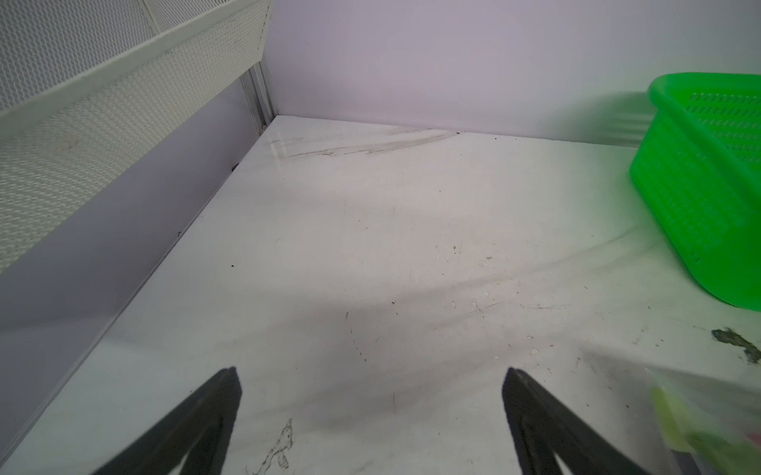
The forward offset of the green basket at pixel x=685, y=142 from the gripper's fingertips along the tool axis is 192mm.
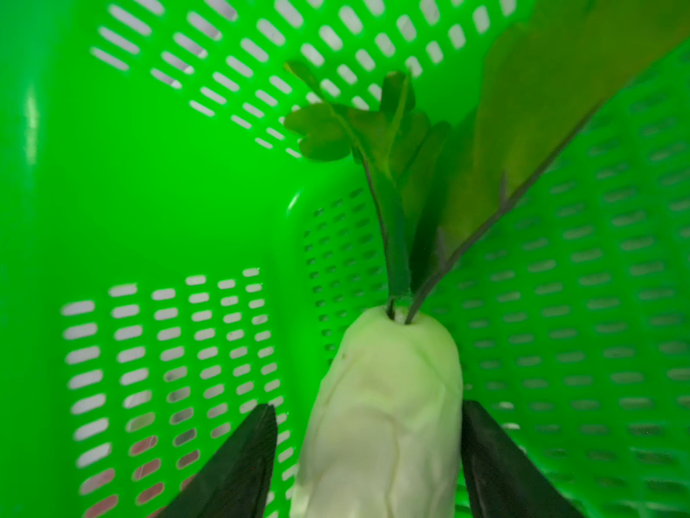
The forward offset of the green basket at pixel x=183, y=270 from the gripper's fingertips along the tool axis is 42mm.
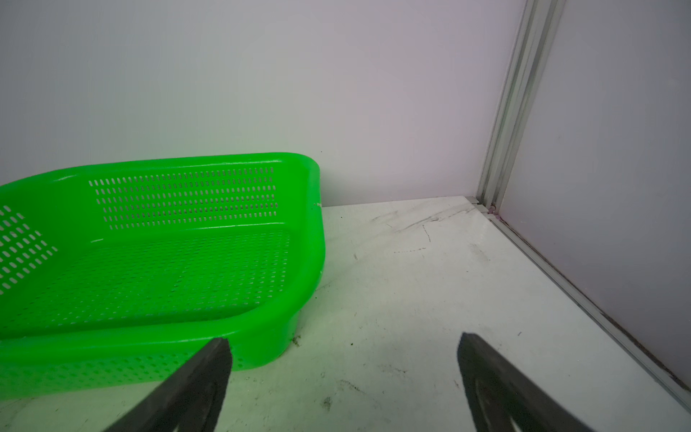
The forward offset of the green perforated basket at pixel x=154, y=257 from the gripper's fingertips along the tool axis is 196mm.
